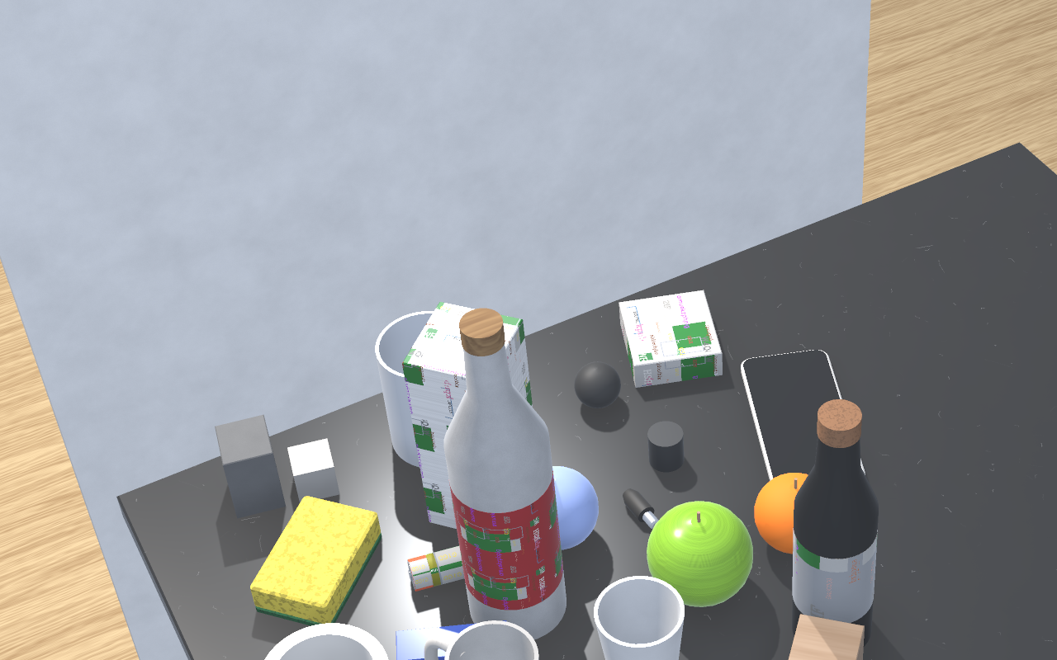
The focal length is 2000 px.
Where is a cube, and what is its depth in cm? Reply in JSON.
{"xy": [314, 469], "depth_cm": 163.3}
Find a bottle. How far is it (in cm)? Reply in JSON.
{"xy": [503, 490], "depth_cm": 141.1}
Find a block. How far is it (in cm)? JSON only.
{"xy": [249, 466], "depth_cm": 161.0}
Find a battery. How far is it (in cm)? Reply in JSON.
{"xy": [436, 568], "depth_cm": 155.9}
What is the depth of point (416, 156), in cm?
196.4
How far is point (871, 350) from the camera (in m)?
1.730
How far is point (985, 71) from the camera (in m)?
3.128
